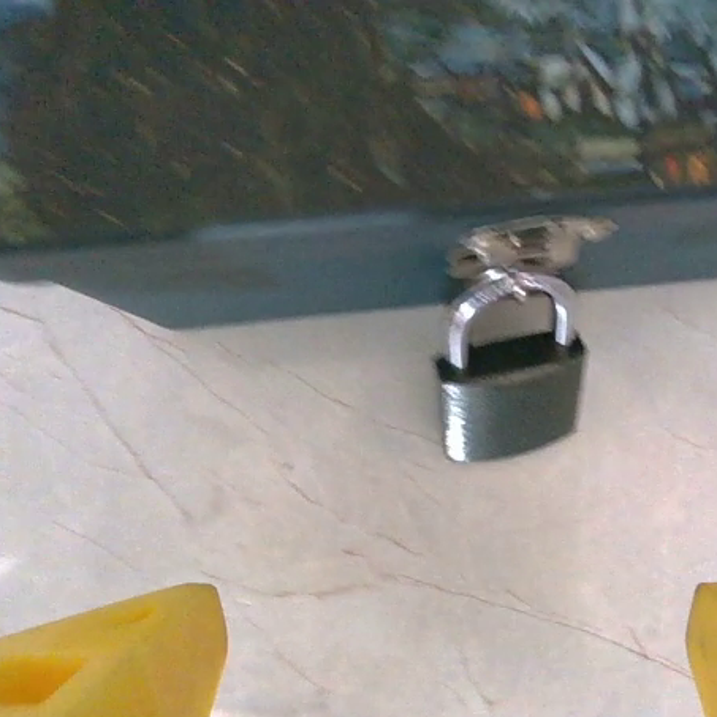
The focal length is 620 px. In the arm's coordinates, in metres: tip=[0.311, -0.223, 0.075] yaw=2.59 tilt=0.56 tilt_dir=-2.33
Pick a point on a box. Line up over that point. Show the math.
Box: pixel (431, 111)
Going straight down, the gripper lands at: (424, 550)
Error right in the image ≈ -0.006 m
Error up in the image ≈ 0.069 m
Image right, in the arm's axes = (cos(yaw), sin(yaw)) = (cos(2.59), sin(2.59)) = (-0.852, 0.524)
Image up, in the arm's axes = (-sin(yaw), cos(yaw)) = (-0.524, -0.852)
Move = error right × image right + error up × image up = -0.006 × (-0.852, 0.524) + 0.069 × (-0.524, -0.852) = (-0.031, -0.062) m
Goal = tip + move = (0.311, -0.223) + (-0.031, -0.062) = (0.280, -0.285) m
Length of the move = √((-0.031)² + (-0.062)²) = 0.069 m
Lined up before the move (within 0.02 m)? 0.069 ≥ 0.02, so no
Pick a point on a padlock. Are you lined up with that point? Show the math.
Padlock: pixel (508, 404)
Going straight down, the gripper lands at: (424, 550)
Error right in the image ≈ 0.015 m
Error up in the image ≈ 0.034 m
Image right, in the arm's axes = (cos(yaw), sin(yaw)) = (cos(2.59), sin(2.59)) = (-0.852, 0.524)
Image up, in the arm's axes = (-sin(yaw), cos(yaw)) = (-0.524, -0.852)
Move = error right × image right + error up × image up = 0.015 × (-0.852, 0.524) + 0.034 × (-0.524, -0.852) = (-0.031, -0.021) m
Goal = tip + move = (0.311, -0.223) + (-0.031, -0.021) = (0.280, -0.244) m
Length of the move = √((-0.031)² + (-0.021)²) = 0.037 m
Lined up (within 0.02 m)? 0.037 ≥ 0.02, so no
